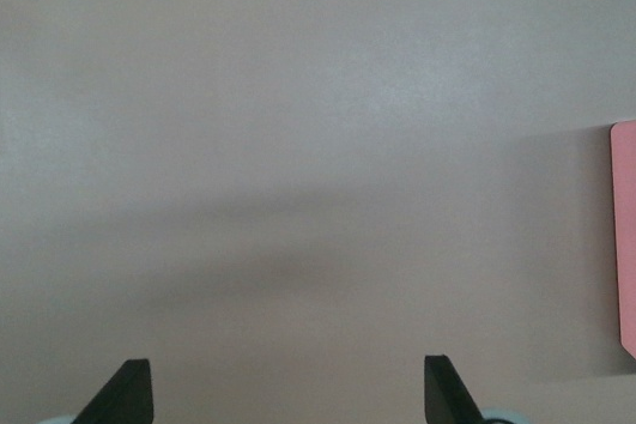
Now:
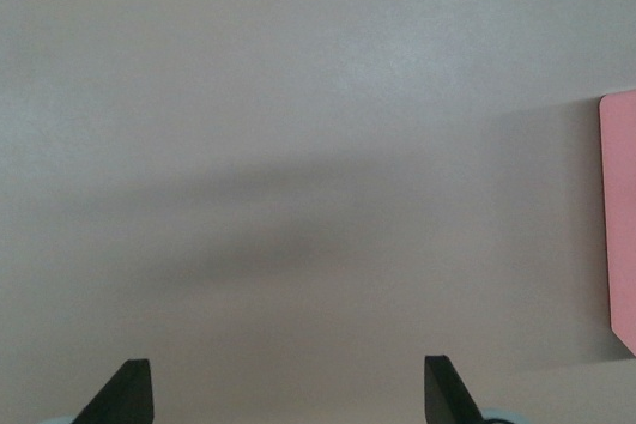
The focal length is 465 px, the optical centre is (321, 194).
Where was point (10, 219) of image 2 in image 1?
[53, 221]
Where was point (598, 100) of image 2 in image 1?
[610, 127]
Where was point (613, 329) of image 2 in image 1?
[623, 344]
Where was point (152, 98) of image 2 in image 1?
[196, 112]
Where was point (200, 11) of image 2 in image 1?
[245, 34]
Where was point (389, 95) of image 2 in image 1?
[417, 116]
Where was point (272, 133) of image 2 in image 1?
[307, 148]
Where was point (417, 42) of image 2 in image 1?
[444, 69]
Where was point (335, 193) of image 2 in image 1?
[364, 206]
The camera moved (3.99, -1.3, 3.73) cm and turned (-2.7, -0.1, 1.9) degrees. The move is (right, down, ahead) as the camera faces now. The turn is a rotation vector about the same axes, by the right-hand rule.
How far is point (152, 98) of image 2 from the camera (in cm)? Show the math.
Match in image 1: (196, 112)
Lens distortion: small
Without the rotation = (196, 112) rotated by (2.7, 0.1, -1.9) degrees = (193, 93)
Parallax in x = 193 - 152 = 41 px
Pixels from centre = 193 - 321 = -128 px
Depth = (focal length * move right - pixels from centre * move ahead) / parallax = (465 * 3.99 - (-128) * 3.73) / 41 = (1855.35 - (-477.44)) / 41 = 2332.79 / 41 = 56.9 cm
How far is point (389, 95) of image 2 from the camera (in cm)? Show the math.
Match in image 1: (417, 116)
Lens distortion: small
Without the rotation = (417, 116) rotated by (2.7, 0.1, -1.9) degrees = (416, 90)
Parallax in x = 416 - 389 = 27 px
Pixels from centre = 416 - 321 = 95 px
Depth = (focal length * move right - pixels from centre * move ahead) / parallax = (465 * 3.99 - 95 * 3.73) / 27 = (1855.35 - 354.35) / 27 = 1501 / 27 = 55.6 cm
